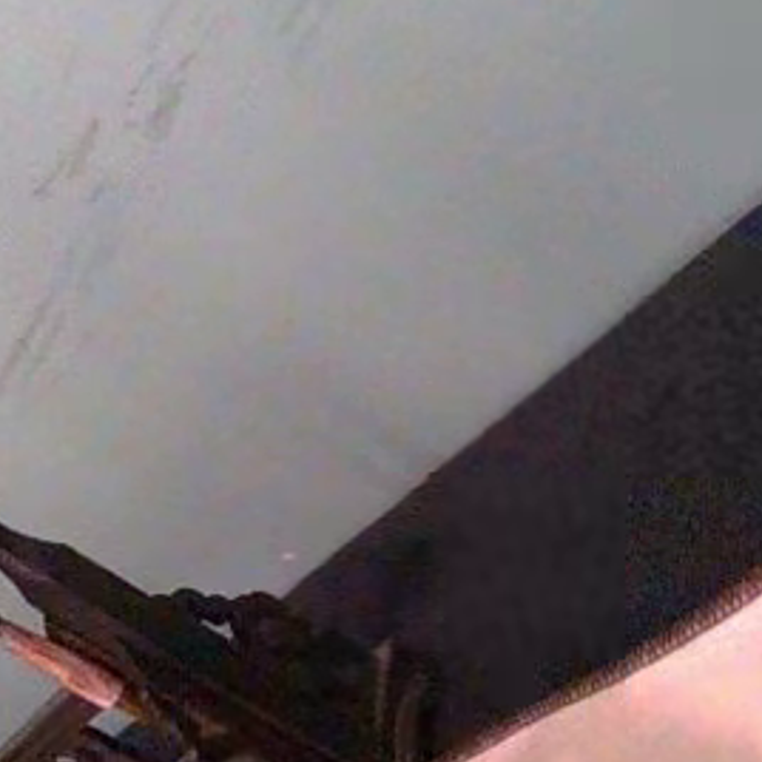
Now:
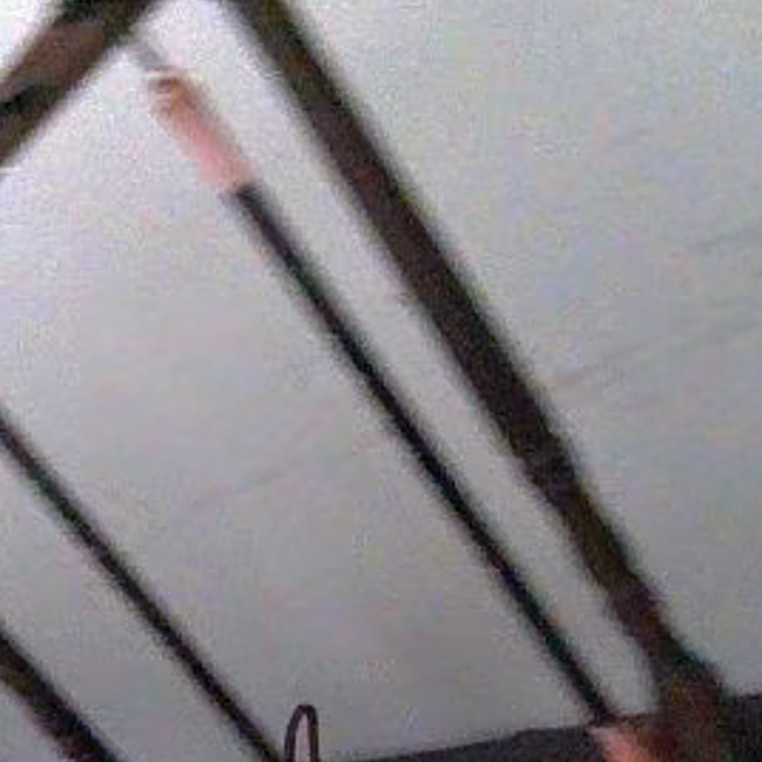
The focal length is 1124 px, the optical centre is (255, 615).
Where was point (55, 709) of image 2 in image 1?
out of view
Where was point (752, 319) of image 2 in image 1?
[115, 238]
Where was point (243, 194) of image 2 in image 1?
out of view
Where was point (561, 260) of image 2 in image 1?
out of view
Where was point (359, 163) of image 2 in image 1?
out of view
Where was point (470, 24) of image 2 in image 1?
out of view
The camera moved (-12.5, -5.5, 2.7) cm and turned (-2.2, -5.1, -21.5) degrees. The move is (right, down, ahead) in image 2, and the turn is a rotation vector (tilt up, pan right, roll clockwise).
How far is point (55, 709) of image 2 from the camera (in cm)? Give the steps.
In image 1: out of view, so can't triangulate
Depth by eye ≈ 42.1 cm
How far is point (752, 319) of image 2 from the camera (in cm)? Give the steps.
In image 1: (115, 238)
Lens distortion: small
With the camera's turn undone = (115, 238) rotated by (2.2, 5.1, 21.5) degrees = (370, 184)
Parallax in x = 370 − 752 = -382 px
Pixels from centre = 370 − 255 = 115 px
Depth = (focal length × move right − pixels from centre × move ahead) ÷ parallax = (1124 × (-12.5) − 115 × 2.7) ÷ (-382) = (-14050 − 310.5) ÷ (-382) = -14360.5 ÷ (-382) = 37.6 cm
